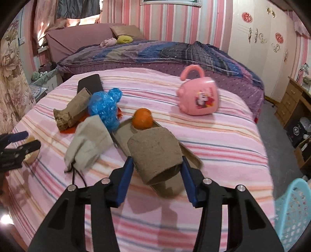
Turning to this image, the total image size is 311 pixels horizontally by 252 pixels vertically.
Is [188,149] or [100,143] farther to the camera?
[188,149]

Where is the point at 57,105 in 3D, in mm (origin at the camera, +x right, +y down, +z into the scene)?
(-293, -64, 262)

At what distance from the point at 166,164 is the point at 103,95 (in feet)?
0.501

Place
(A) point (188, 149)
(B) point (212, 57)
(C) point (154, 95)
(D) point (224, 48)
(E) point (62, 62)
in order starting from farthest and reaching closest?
1. (D) point (224, 48)
2. (E) point (62, 62)
3. (B) point (212, 57)
4. (C) point (154, 95)
5. (A) point (188, 149)

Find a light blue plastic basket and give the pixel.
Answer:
[293, 211]

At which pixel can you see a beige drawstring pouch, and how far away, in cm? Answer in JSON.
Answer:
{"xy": [89, 141], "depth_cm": 14.8}

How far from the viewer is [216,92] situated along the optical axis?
19.2 cm

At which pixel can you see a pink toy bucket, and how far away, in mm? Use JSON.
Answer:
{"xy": [197, 96], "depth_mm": 199}

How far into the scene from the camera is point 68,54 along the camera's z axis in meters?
1.075

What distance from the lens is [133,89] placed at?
0.300 m

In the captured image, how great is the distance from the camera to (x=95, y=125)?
0.497ft

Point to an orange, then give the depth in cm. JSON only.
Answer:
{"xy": [142, 118], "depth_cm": 19.1}

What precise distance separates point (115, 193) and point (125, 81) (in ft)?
1.050

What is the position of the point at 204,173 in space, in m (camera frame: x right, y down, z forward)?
(0.067, 0.063, 0.146)

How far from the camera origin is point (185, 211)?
112 millimetres

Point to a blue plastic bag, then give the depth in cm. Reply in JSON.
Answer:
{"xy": [105, 106], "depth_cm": 17.5}

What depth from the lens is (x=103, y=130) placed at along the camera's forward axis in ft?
0.485

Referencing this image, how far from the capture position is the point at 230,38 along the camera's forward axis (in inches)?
49.39

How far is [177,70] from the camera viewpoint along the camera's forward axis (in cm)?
70.7

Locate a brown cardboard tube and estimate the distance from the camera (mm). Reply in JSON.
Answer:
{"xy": [155, 153], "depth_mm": 115}

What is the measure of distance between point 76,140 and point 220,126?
0.246m

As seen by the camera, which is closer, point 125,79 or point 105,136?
point 105,136

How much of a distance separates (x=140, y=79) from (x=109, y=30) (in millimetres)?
2374
